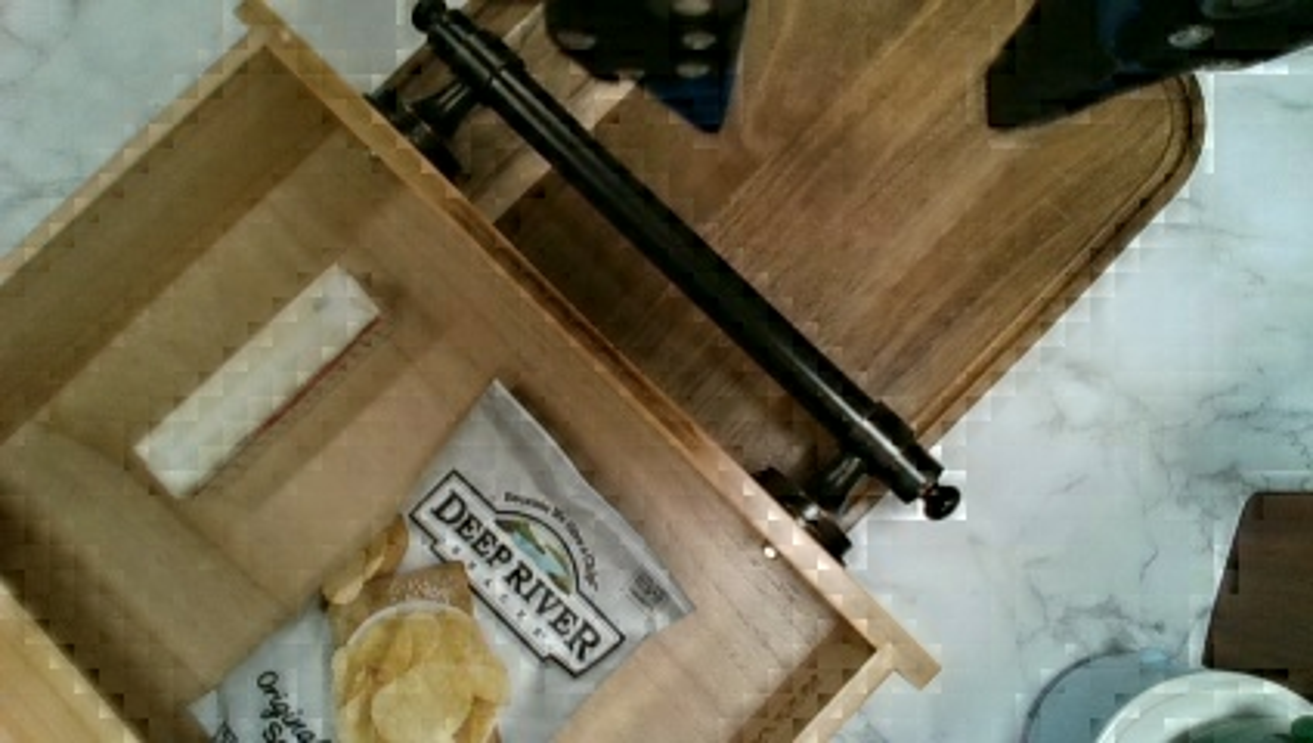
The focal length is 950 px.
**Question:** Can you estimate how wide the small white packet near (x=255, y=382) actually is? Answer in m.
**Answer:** 0.029 m

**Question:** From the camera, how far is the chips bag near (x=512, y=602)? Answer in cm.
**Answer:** 38.8 cm

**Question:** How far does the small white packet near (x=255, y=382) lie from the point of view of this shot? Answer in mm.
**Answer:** 401 mm

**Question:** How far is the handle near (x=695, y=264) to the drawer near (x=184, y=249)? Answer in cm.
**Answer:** 23.5 cm

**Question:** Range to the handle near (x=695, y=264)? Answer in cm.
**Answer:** 38.3 cm

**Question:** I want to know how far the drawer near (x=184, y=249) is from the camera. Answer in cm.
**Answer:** 43.3 cm

